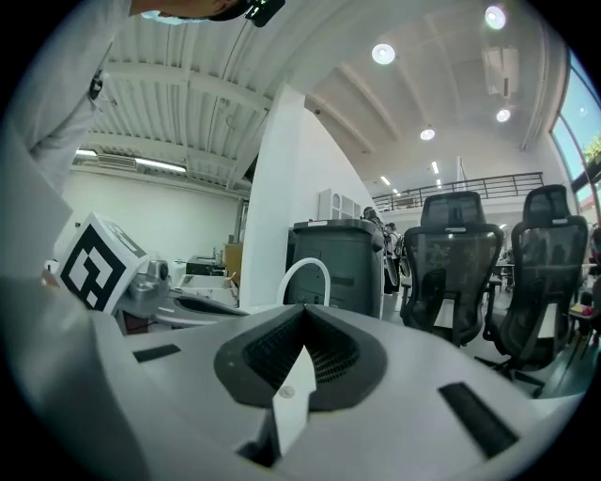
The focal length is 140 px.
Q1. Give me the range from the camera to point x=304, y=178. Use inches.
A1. about 83.4 inches

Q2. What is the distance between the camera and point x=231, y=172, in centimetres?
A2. about 278.8 centimetres

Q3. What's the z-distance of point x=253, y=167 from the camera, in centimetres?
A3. about 269.0 centimetres

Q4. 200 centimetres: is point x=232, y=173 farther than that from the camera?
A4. yes

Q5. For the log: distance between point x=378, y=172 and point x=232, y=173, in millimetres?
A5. about 5341 millimetres

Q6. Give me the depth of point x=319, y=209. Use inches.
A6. about 91.5 inches

